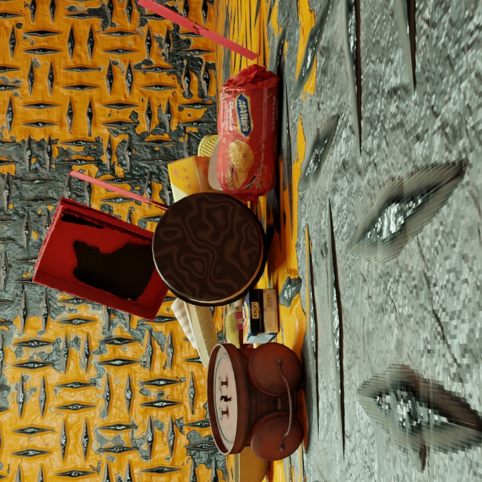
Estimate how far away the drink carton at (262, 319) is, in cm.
88.0
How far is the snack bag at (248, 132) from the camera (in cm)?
79.5
